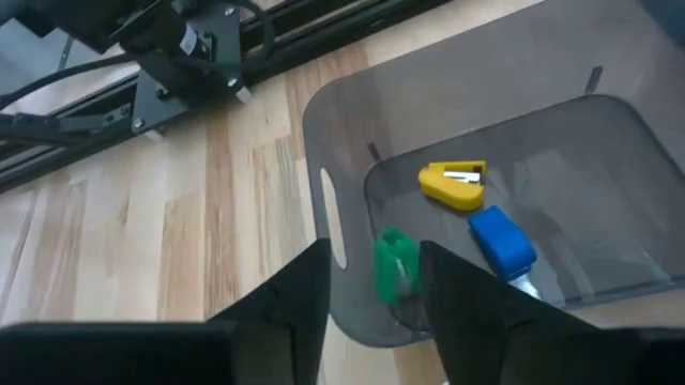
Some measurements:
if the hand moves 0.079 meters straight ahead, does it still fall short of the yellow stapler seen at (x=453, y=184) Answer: Yes.
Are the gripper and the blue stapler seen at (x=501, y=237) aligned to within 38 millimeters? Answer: No.
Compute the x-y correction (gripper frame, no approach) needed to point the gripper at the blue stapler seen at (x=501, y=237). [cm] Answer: right by 7.1, then down by 2.9
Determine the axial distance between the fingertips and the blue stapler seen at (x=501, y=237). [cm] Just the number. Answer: 6.5
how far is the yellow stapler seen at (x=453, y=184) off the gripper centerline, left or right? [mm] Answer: right by 54
